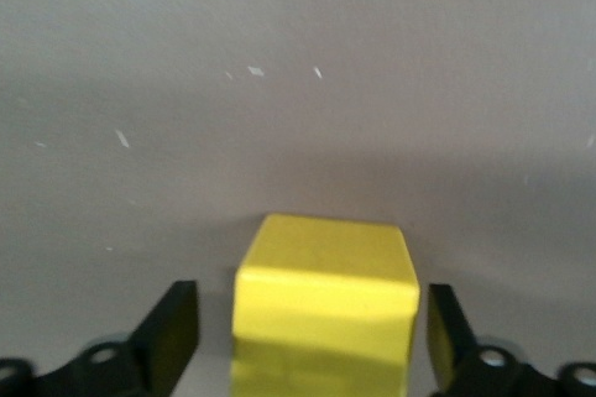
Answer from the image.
Give the lateral move that would center the gripper on the yellow block. Give it in cm.
Right by 0.5 cm
